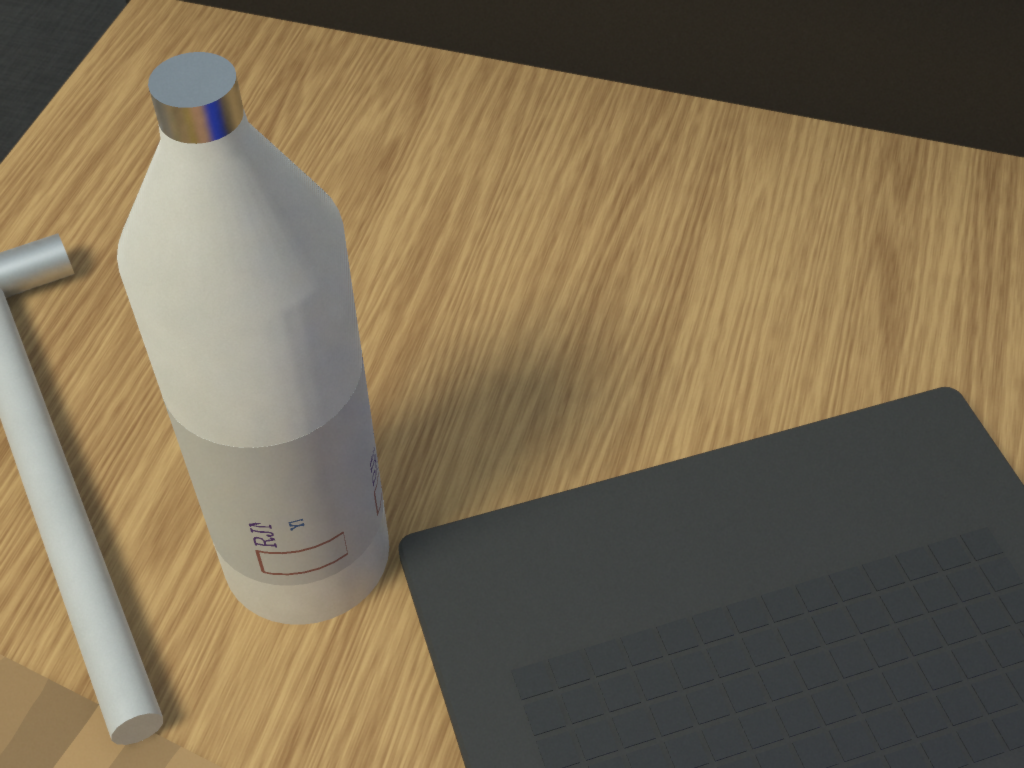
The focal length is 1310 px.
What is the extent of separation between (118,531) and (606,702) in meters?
0.28

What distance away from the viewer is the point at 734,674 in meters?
0.64

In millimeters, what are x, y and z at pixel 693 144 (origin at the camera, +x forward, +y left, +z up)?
(891, -124, 164)

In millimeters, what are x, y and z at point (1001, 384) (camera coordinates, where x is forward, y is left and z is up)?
(761, -285, 0)

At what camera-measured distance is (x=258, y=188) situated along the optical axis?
0.47 meters

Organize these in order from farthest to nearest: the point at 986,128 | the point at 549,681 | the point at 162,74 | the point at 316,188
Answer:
1. the point at 986,128
2. the point at 549,681
3. the point at 316,188
4. the point at 162,74

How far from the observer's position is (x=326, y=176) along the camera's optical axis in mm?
873

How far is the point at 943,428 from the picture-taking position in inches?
28.61

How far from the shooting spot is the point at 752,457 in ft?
2.35

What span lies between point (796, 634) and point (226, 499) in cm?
28.5

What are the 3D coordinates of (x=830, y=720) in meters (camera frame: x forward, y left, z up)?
(0.619, -0.151, -0.160)

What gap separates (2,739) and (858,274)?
55.3cm

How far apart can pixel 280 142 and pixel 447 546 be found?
13.85 inches

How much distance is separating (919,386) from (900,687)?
0.662ft

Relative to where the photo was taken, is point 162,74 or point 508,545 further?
point 508,545

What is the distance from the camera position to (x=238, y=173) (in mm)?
465

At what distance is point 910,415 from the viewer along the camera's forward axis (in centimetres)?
73.2

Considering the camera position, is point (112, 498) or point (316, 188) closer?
point (316, 188)

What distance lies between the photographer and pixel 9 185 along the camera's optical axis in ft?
2.85

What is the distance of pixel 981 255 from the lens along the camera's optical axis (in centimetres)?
82.6

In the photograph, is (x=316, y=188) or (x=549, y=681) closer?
(x=316, y=188)

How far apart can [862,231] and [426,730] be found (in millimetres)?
430

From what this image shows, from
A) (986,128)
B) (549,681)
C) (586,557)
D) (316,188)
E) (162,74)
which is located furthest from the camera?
(986,128)
